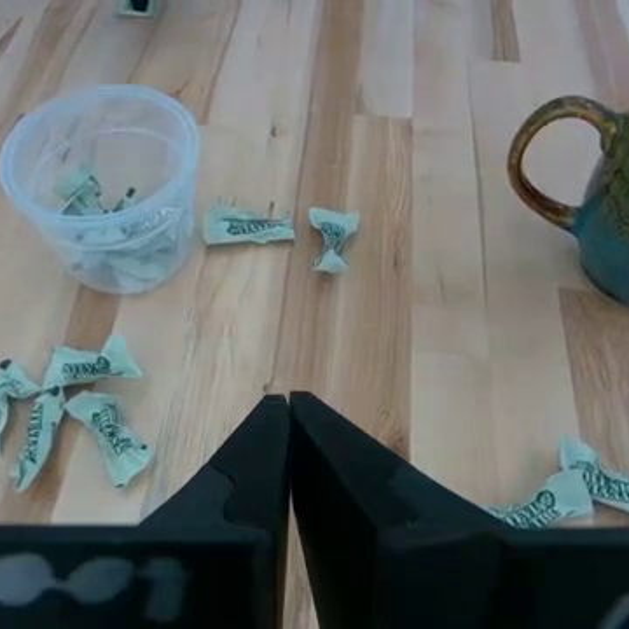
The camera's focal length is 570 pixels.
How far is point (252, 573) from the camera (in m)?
0.035
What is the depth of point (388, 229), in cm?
36.9
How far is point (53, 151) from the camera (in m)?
0.324
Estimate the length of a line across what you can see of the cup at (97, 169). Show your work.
Actual size: about 11.4 cm
Edge pixels: (91, 285), (103, 85)
Size in pixels = sqrt((103 - 91)^2 + (285 - 85)^2) = 200 px
